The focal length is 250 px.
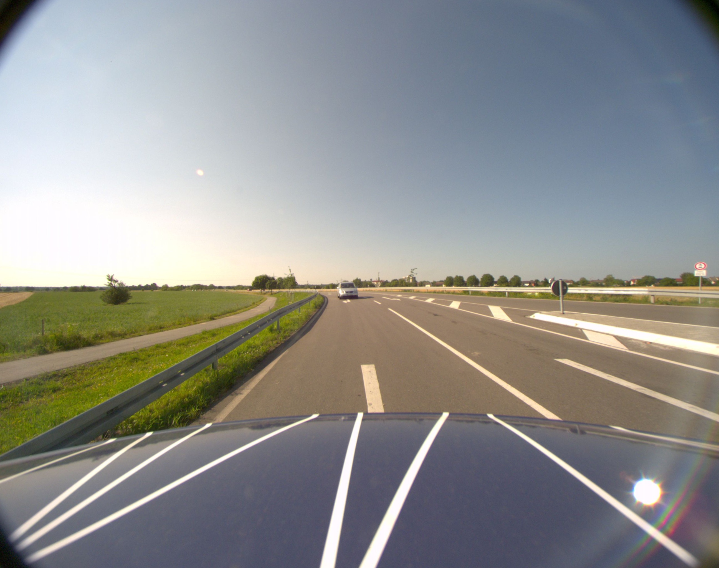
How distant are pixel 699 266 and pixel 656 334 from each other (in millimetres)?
22533

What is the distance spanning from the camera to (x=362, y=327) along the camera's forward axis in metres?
9.59

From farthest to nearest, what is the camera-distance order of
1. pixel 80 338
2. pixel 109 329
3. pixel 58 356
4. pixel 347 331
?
pixel 109 329
pixel 80 338
pixel 58 356
pixel 347 331

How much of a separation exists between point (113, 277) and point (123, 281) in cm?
186

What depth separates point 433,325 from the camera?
9330mm

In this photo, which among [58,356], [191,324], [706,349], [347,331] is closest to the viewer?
[706,349]

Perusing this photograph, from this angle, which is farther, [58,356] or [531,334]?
[58,356]

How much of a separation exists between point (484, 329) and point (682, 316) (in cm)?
802

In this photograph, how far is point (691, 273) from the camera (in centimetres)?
1916

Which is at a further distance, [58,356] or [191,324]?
[191,324]

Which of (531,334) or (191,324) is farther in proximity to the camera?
(191,324)

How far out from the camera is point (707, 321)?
8.25 metres

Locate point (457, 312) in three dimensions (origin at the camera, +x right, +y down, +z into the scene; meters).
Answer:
(4.77, 1.27, 12.40)

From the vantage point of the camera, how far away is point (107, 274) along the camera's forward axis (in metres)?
54.0

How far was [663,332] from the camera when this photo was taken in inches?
251

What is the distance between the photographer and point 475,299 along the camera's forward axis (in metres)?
19.6

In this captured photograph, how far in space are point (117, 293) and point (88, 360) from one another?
61.7 m

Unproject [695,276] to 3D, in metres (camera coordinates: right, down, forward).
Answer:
(25.51, -0.77, 19.25)

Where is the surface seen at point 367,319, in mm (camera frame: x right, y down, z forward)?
(320, 1456, 11409)

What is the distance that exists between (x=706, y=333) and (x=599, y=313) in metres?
4.88

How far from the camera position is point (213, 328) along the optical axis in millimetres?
17316

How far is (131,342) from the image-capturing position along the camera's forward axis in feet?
41.5

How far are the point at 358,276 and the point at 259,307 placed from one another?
119 feet
